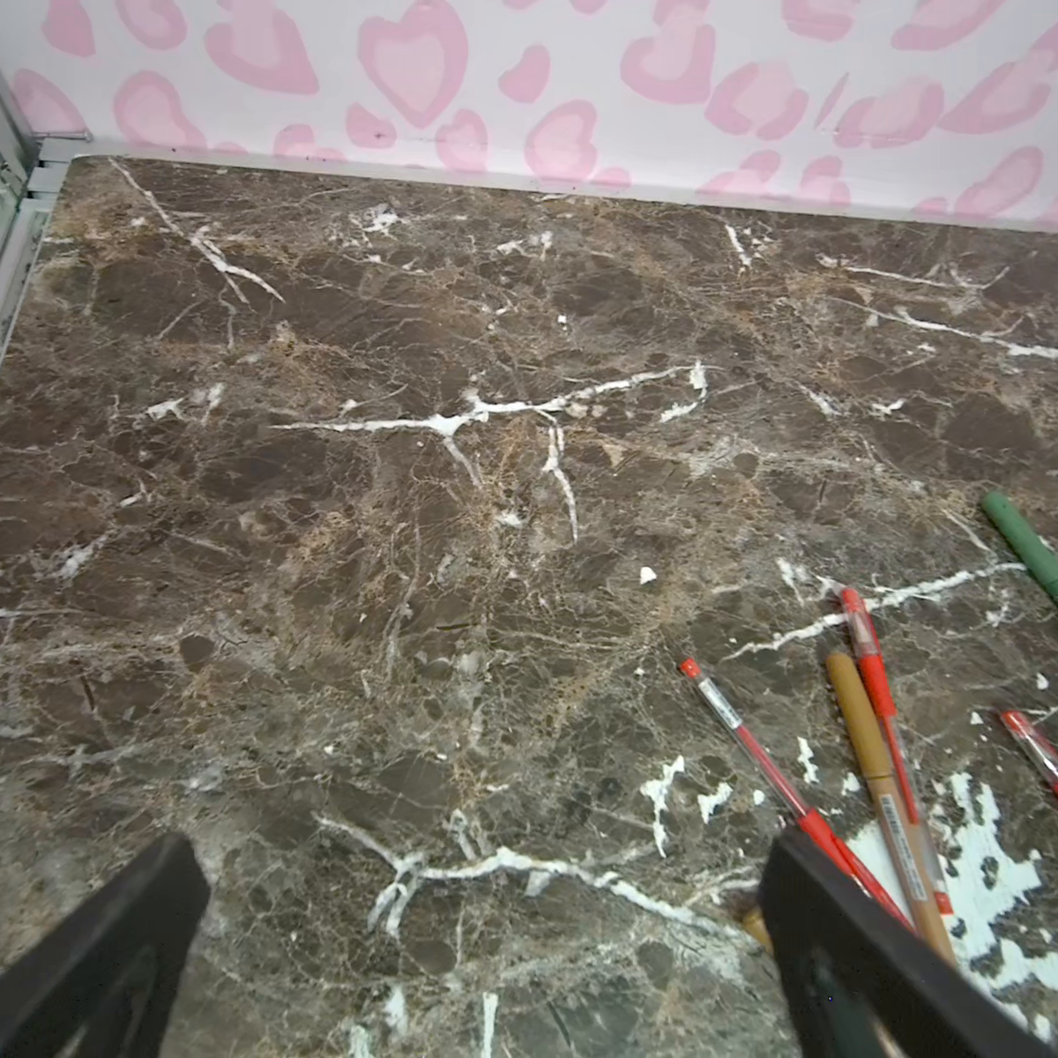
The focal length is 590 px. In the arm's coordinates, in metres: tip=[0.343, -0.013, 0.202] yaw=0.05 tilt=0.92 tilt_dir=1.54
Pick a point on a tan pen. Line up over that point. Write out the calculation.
Tan pen: at (841, 670)
Where the gripper would land: (421, 850)
Gap right in the image ≈ 0.218 m
Gap up in the image ≈ 0.077 m
Image right, in the arm's axes = (cos(yaw), sin(yaw)) = (cos(0.05), sin(0.05)) = (0.999, 0.050)
Image up, in the arm's axes = (-sin(yaw), cos(yaw)) = (-0.050, 0.999)
Move = gap right * image right + gap up * image up = 0.218 * (0.999, 0.050) + 0.077 * (-0.050, 0.999) = (0.214, 0.088) m
Target = tip + move = (0.343, -0.013) + (0.214, 0.088) = (0.557, 0.075) m
Distance to move = sqrt(0.214^2 + 0.088^2) = 0.231 m
Lined up before the move (within 0.02 m)? 0.231 >= 0.02, so no
